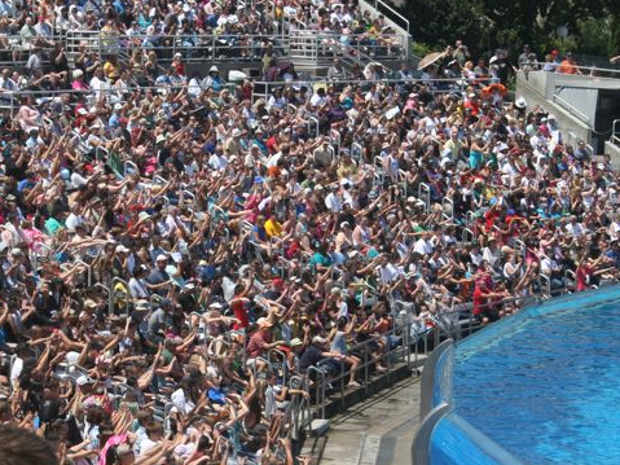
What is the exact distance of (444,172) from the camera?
73.1 ft

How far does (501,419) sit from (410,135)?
8.98 metres

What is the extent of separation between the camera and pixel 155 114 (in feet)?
63.5

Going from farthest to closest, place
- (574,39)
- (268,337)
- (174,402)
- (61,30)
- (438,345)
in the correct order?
1. (574,39)
2. (61,30)
3. (438,345)
4. (268,337)
5. (174,402)

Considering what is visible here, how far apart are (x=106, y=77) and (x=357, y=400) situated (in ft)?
24.1

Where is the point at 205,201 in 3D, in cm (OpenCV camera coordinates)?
(-135, -40, 1725)

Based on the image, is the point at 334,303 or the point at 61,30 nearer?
the point at 334,303

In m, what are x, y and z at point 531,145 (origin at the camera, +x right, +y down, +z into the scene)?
(4.09, -1.61, 25.01)

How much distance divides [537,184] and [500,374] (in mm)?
7372

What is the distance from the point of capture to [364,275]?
17969 mm

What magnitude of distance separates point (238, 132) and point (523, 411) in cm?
671

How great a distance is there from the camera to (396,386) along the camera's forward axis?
17.0 m

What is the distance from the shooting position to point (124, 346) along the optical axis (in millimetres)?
12833

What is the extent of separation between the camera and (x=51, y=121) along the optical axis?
1782 cm

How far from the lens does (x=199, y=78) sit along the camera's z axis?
75.7 ft

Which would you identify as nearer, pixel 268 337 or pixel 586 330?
pixel 268 337

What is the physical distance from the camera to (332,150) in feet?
68.8

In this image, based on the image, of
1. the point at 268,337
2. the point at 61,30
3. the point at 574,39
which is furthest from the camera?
the point at 574,39

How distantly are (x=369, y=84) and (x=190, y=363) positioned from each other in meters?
12.5

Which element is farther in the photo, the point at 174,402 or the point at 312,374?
the point at 312,374

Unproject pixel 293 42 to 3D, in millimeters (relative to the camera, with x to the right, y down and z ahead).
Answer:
(-325, -3676, 25837)

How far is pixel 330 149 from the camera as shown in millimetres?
20972

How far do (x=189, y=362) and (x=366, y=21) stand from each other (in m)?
15.9
